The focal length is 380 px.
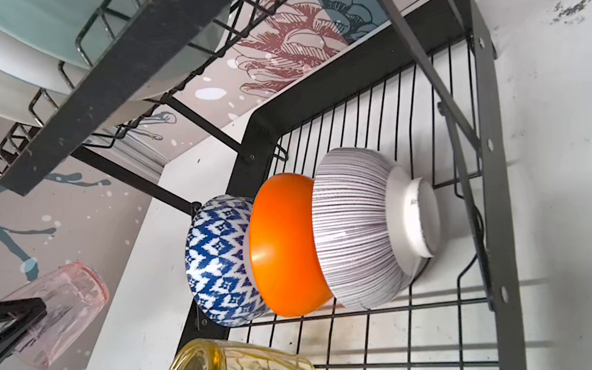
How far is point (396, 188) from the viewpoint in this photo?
23.7 cm

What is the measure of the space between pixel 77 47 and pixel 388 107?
11.31 inches

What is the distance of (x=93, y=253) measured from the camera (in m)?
0.796

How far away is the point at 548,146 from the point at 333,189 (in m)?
0.168

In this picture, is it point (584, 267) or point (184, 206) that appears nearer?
point (584, 267)

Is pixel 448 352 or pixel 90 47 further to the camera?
pixel 448 352

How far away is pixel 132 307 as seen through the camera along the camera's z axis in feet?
2.132

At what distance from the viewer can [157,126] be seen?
0.847 m

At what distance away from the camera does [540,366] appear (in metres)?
0.206

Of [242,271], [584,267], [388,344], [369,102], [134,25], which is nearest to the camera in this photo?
[134,25]

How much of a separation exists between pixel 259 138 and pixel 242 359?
0.296 m

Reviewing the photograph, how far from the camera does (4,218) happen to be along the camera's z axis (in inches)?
28.01

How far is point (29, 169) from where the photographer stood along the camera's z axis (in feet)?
0.810

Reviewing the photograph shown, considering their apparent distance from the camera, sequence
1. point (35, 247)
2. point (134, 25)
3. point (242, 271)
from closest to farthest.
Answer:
point (134, 25) → point (242, 271) → point (35, 247)

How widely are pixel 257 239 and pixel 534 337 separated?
0.612 ft

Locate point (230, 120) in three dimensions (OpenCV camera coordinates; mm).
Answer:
(-127, -118, 780)

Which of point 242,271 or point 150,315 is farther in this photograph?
point 150,315

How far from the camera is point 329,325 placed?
319mm

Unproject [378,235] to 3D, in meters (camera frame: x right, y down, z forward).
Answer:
(0.051, 0.029, 0.225)

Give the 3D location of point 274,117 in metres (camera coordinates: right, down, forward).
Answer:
(-0.026, -0.079, 0.494)

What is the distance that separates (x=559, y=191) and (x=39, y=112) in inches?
12.80

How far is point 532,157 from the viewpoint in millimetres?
273

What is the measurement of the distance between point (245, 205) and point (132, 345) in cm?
38.2
